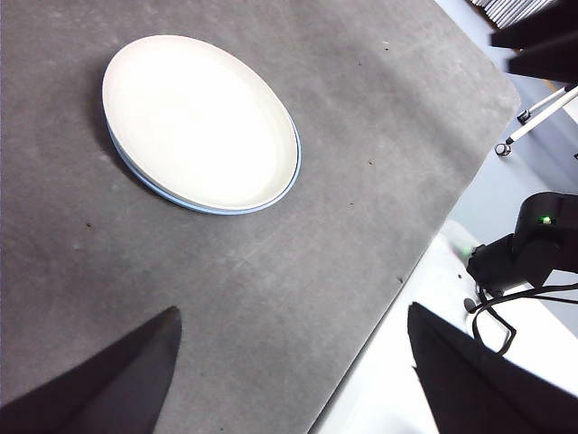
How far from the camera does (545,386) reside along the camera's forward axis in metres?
0.077

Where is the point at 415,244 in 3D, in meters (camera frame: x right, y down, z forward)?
(0.151, 0.034, 0.517)

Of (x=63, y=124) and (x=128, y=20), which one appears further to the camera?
(x=128, y=20)

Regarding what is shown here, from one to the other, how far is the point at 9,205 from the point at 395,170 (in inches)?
17.22

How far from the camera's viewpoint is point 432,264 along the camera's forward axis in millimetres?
515

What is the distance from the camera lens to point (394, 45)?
2.337 feet

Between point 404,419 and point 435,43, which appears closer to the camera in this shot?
point 404,419

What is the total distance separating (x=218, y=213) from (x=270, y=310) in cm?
10.4

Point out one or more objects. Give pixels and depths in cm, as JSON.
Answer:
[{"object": "bench", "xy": [272, 272], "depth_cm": 40.5}, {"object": "white plate", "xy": [198, 122], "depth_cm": 44.1}]

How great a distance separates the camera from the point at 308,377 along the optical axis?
37.3cm

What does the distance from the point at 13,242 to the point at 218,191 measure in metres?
0.174

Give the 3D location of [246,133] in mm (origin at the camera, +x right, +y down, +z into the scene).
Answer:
(-56, -95, 465)

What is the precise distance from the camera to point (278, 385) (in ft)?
1.173

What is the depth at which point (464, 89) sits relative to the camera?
2.493 ft

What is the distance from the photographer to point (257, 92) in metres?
0.487

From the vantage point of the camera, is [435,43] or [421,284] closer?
[421,284]

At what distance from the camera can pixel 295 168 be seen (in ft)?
1.498

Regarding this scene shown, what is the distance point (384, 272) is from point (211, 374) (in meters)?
0.228
